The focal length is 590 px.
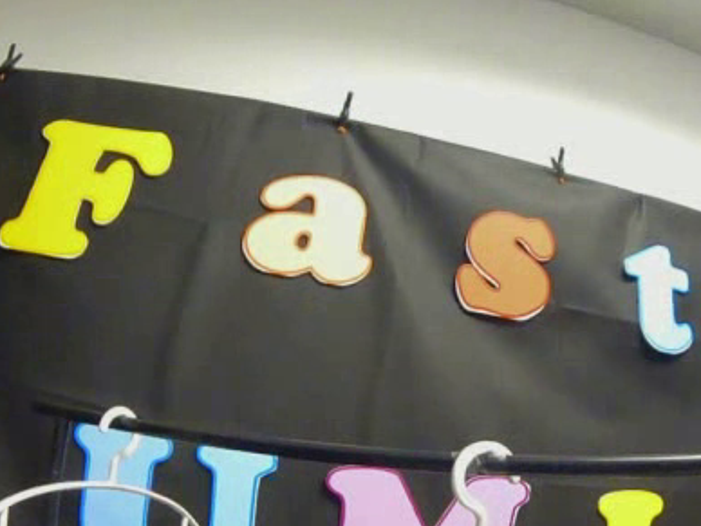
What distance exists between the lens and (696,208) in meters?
1.162

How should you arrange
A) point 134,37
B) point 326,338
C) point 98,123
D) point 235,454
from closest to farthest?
point 235,454, point 326,338, point 98,123, point 134,37

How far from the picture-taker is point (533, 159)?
1296 mm

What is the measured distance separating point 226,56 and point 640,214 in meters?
1.332

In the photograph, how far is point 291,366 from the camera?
0.955 meters

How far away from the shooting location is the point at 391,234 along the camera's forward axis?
1090mm

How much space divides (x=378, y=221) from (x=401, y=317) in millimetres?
222

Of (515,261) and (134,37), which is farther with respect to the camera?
(134,37)

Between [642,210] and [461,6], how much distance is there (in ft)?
4.404

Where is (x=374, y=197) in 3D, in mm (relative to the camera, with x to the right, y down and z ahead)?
(46, -146, 1129)

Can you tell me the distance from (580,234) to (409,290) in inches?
15.30

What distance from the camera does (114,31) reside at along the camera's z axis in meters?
1.717

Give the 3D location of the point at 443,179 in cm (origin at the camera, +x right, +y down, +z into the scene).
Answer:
(18.8, -19.5, 116.2)

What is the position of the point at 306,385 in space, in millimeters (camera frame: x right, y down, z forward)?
(-76, 231, 939)

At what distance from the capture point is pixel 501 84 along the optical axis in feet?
5.840

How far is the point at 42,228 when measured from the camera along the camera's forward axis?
1004 millimetres

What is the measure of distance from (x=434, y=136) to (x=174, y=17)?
1.164 metres

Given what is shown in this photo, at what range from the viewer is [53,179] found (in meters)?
1.059

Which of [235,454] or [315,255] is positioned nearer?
[235,454]

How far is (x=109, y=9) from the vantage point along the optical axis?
1.771 m

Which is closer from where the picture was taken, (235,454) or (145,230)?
(235,454)

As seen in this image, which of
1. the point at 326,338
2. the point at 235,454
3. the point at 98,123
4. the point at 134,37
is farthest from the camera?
the point at 134,37

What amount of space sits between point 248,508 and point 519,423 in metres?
0.477
